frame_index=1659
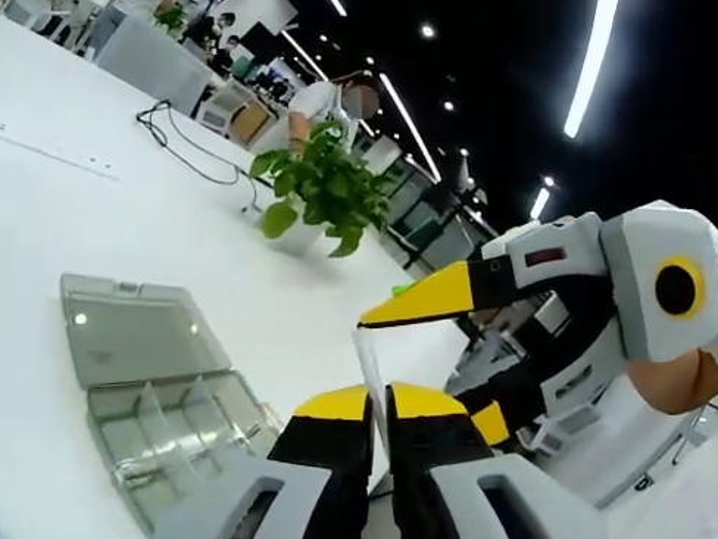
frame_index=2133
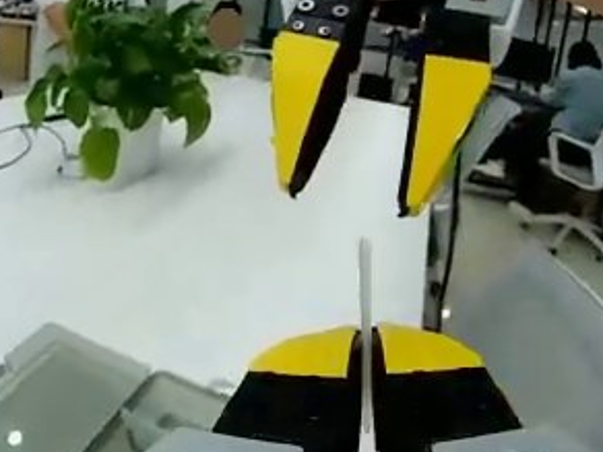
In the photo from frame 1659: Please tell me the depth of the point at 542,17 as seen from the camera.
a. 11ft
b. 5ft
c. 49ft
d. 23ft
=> b
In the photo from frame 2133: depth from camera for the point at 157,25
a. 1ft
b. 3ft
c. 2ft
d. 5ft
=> c
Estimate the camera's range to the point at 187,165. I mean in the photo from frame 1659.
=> 2ft
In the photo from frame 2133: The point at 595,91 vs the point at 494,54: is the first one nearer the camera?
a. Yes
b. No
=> b
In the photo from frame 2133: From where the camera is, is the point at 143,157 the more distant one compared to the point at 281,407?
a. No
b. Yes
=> b
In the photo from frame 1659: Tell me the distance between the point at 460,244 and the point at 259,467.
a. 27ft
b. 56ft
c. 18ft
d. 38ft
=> c
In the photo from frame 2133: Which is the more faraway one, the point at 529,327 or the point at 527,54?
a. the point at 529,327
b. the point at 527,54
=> b
